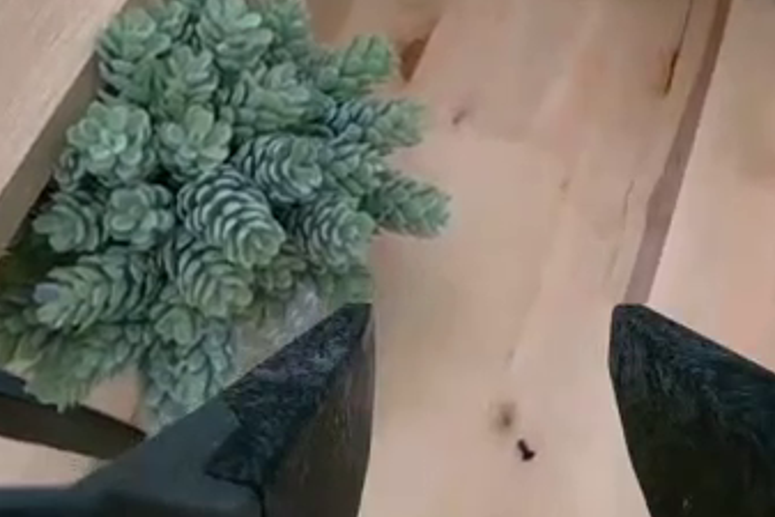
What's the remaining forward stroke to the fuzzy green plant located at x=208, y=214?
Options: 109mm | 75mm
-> 75mm
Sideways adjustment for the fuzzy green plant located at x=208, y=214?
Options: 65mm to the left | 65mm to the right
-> 65mm to the left
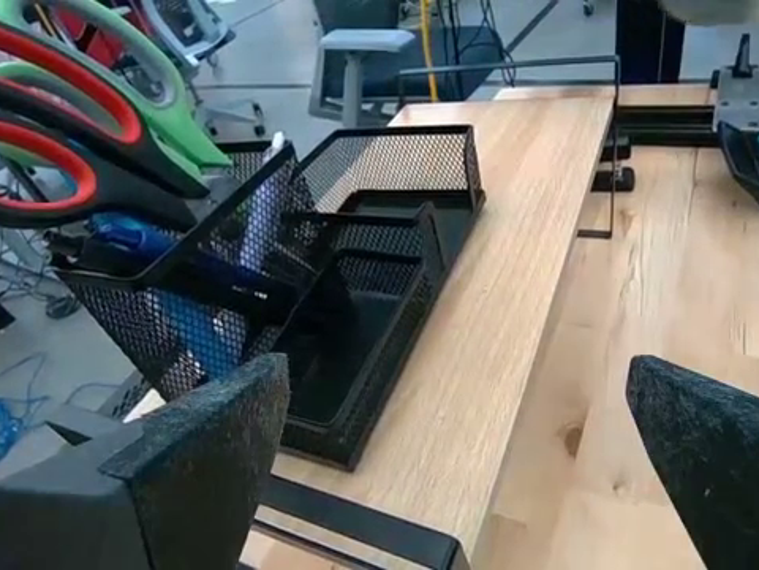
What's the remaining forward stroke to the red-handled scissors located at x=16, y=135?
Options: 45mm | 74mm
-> 74mm
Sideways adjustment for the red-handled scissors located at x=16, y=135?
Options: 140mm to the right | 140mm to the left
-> 140mm to the left
